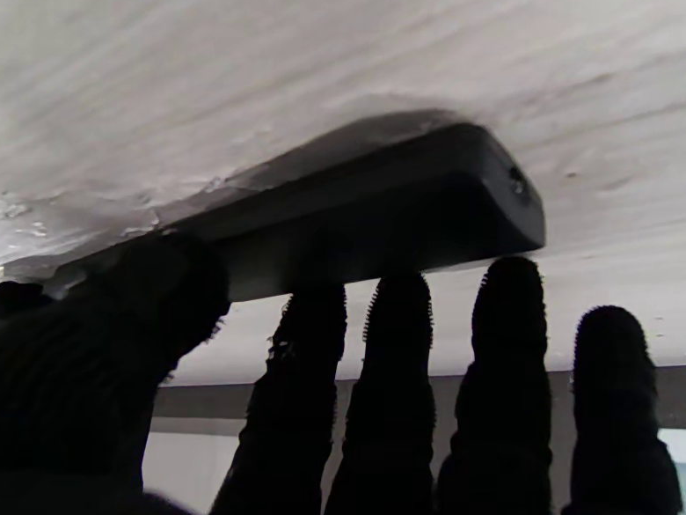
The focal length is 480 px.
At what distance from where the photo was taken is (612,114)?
0.078m

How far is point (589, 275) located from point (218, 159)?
132 millimetres

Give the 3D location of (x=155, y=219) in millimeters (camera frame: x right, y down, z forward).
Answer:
(-47, -9, 122)

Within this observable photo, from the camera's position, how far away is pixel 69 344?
61mm

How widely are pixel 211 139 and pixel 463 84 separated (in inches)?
1.76

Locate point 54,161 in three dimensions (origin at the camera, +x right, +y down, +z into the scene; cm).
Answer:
(-5.7, -1.9, 9.6)

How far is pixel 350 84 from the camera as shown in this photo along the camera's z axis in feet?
0.238

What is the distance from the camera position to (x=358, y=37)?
0.064 meters

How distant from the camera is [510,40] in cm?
6.4

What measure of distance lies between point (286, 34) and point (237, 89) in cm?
1.4

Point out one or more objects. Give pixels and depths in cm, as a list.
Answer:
- remote control (366, 211): 8.8 cm

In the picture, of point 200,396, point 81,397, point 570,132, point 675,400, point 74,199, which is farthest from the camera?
point 200,396

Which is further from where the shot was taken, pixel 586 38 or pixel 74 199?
pixel 74 199

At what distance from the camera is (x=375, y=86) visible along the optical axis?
7.3 cm

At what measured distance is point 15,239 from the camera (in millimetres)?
137

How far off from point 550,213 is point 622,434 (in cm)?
5.2

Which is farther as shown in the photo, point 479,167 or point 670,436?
point 670,436

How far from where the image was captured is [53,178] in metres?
0.103
